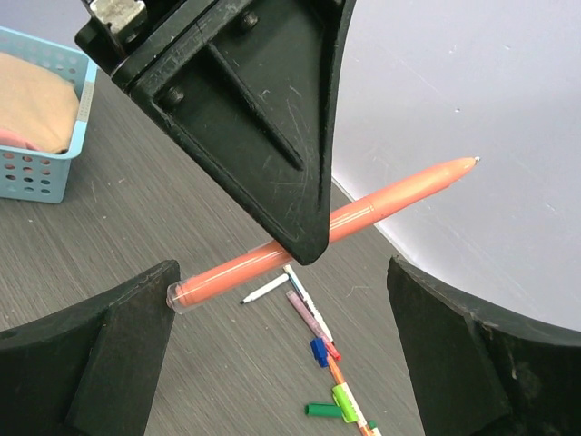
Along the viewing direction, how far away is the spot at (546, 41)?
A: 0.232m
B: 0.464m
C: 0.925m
B
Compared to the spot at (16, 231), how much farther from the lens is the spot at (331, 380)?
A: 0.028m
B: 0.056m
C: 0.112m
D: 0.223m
B
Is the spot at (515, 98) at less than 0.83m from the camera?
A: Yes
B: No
A
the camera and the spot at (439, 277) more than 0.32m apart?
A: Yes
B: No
A
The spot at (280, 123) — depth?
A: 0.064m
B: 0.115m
B
